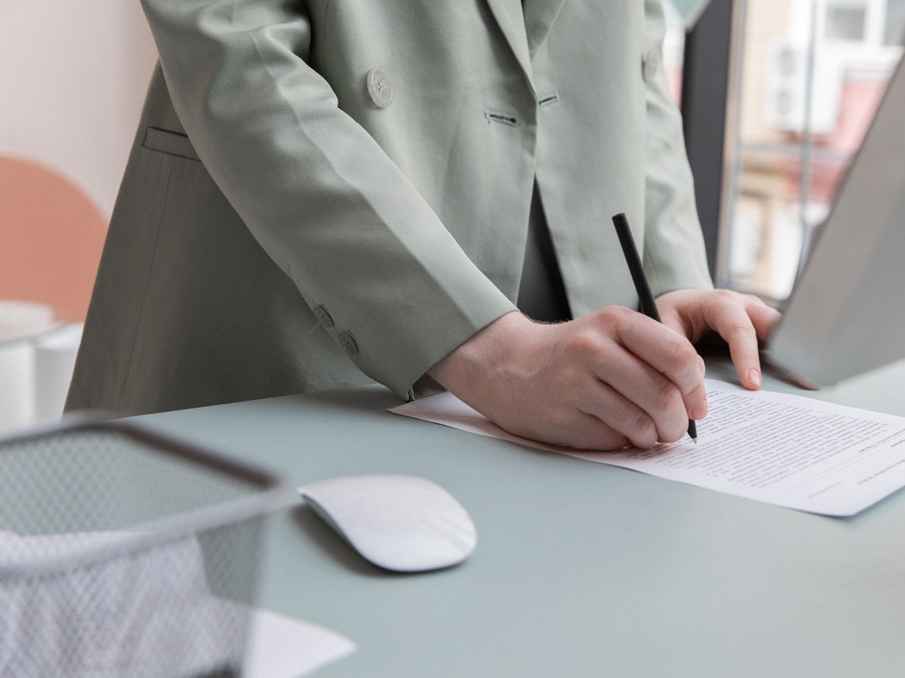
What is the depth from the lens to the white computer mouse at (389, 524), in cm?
56.0
